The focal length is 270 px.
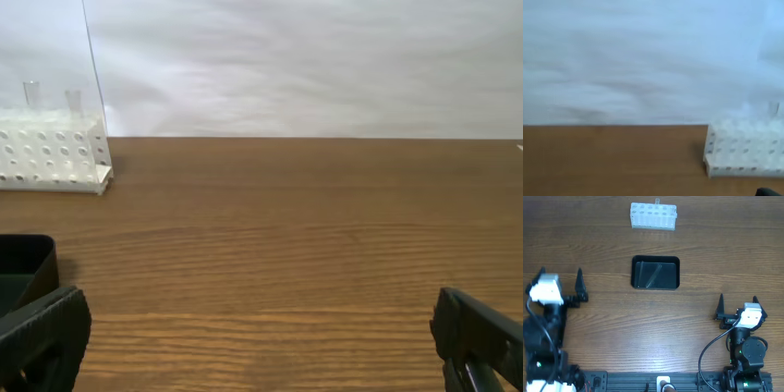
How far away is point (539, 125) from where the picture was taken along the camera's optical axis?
62.0 centimetres

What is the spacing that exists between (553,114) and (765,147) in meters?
0.441

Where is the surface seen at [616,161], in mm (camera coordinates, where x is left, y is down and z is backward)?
(72, 123, -521)

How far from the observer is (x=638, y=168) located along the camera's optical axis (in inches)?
20.00

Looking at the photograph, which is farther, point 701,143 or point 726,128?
point 701,143

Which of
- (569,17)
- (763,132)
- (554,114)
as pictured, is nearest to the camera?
(763,132)

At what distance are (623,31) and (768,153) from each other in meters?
0.349

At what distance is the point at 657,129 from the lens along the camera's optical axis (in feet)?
2.092

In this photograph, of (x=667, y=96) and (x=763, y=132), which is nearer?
(x=763, y=132)

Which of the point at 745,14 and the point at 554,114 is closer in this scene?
the point at 745,14

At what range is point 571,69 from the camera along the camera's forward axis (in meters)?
0.576

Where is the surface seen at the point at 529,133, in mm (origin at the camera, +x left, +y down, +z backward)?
(280, 81, -584)

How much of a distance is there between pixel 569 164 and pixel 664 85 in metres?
0.266

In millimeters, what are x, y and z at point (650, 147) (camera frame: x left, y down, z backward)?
(8, 103, -573)

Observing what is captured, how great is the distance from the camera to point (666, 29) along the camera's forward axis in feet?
1.854

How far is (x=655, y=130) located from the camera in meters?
0.633

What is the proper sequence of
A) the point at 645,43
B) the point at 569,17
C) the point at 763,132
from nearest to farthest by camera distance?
the point at 763,132
the point at 569,17
the point at 645,43

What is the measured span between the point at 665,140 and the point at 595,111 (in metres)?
0.173

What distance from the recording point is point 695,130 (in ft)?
2.114

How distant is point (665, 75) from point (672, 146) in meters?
0.154

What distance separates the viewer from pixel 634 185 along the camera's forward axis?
46.8 cm

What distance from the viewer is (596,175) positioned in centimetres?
48.2

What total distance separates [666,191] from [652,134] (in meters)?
0.174
